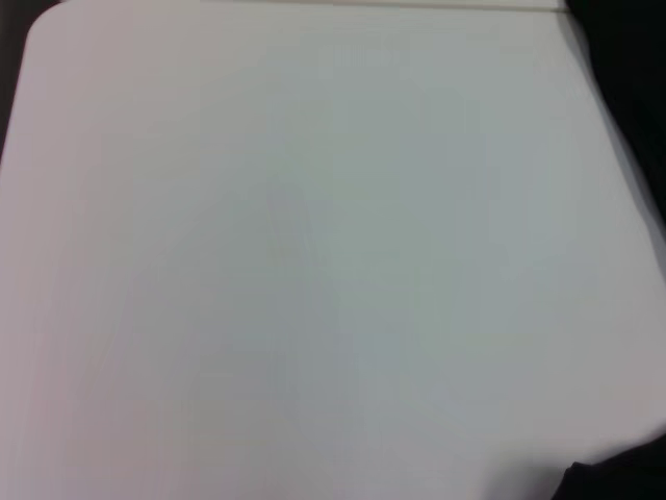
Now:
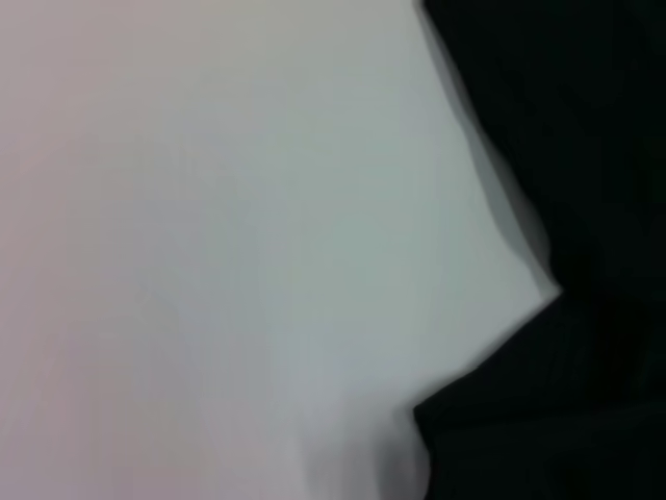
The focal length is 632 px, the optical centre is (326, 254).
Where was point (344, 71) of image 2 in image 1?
[536, 163]
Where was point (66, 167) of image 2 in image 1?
[306, 224]
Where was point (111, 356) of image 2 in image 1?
[335, 381]
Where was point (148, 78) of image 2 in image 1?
[372, 158]
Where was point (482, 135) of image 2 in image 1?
[663, 230]
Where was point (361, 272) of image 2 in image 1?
[547, 340]
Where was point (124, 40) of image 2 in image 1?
[354, 126]
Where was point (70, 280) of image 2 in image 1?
[305, 315]
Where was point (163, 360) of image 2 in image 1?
[375, 391]
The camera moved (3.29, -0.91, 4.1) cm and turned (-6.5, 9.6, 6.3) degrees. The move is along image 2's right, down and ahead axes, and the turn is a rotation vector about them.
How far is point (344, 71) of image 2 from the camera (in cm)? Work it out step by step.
In image 1: (536, 163)
Lens distortion: small
With the camera's turn undone = (536, 163) rotated by (6.5, -9.6, -6.3) degrees = (413, 77)
Shift in x = 413 − 344 = 69 px
Pixels from centre = 413 − 326 = 87 px
Depth = (focal length × move right − pixels from centre × move ahead) ÷ shift = (632 × 3.29 − 87 × 4.1) ÷ 69 = (2079.28 − 356.7) ÷ 69 = 1722.58 ÷ 69 = 25.0 cm
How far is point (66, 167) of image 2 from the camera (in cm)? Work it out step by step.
In image 1: (306, 224)
Lens distortion: small
With the camera's turn undone = (306, 224) rotated by (6.5, -9.6, -6.3) degrees = (190, 158)
Shift in x = 190 − 66 = 124 px
Pixels from centre = 190 − 326 = -136 px
Depth = (focal length × move right − pixels from centre × move ahead) ÷ shift = (632 × 3.29 − (-136) × 4.1) ÷ 124 = (2079.28 − (-557.6)) ÷ 124 = 2636.88 ÷ 124 = 21.3 cm
